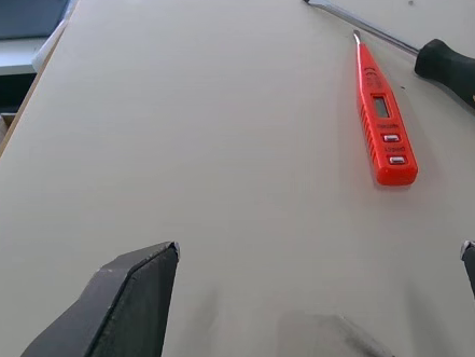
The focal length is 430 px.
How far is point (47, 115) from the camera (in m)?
0.22
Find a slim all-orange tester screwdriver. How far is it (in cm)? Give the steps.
Location: (393, 163)
Edges: (359, 114), (396, 103)
Apparent size = √((396 − 359)² + (114 − 103)²) = 39 px
Real size ≈ 1.7 cm
Depth = focal length × real size / apparent size = 430 × 1.7 / 39 = 18.7 cm
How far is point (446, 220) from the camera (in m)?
0.17
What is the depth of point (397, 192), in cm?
17.9
